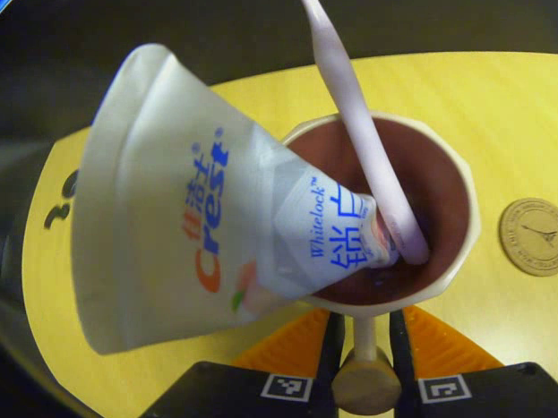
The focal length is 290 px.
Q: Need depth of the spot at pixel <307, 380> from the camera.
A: 7.5 centimetres
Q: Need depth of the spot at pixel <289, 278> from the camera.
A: 6.2 centimetres
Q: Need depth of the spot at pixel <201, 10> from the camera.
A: 24.4 centimetres
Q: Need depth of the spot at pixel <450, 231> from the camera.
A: 8.3 centimetres
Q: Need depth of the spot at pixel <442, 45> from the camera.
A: 30.4 centimetres
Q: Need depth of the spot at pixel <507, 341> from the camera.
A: 15.2 centimetres
